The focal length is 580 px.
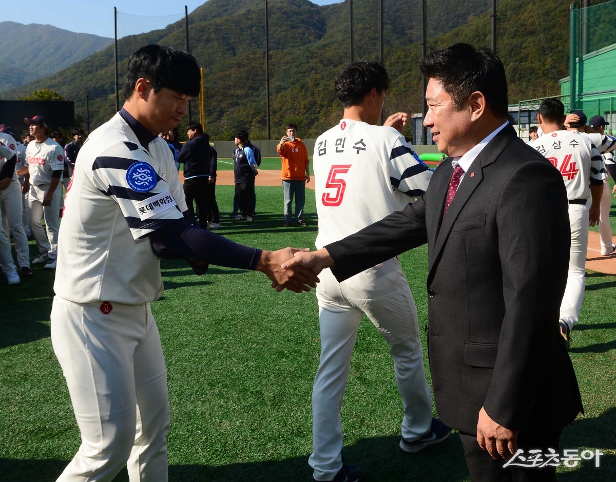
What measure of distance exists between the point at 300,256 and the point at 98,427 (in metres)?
1.17

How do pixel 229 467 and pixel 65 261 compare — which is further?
pixel 229 467

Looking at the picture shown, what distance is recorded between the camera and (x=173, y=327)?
236 inches

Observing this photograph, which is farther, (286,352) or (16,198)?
(16,198)

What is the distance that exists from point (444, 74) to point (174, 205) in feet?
3.74

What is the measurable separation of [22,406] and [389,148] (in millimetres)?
3186

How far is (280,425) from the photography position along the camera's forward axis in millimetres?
3861

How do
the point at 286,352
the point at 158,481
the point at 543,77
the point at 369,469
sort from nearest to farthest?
the point at 158,481
the point at 369,469
the point at 286,352
the point at 543,77

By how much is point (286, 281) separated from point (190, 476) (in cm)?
135

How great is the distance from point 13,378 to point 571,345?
15.7 ft

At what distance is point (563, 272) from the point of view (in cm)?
187

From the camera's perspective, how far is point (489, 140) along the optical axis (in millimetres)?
2080

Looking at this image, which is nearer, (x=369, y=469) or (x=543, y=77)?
(x=369, y=469)

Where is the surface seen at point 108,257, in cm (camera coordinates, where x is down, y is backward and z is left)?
(7, -230, 79)

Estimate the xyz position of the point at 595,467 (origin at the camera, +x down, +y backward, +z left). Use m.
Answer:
(1.29, -3.29, -1.64)

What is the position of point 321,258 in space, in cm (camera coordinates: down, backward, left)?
(9, -278, -6)

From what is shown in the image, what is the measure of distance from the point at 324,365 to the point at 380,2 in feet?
137

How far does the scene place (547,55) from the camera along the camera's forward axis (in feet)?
205

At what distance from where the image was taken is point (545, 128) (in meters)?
6.05

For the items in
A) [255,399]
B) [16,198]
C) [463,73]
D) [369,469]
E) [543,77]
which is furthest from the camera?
[543,77]

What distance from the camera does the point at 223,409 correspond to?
4113mm

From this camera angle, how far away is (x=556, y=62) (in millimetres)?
62062

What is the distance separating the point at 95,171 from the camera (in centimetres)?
223
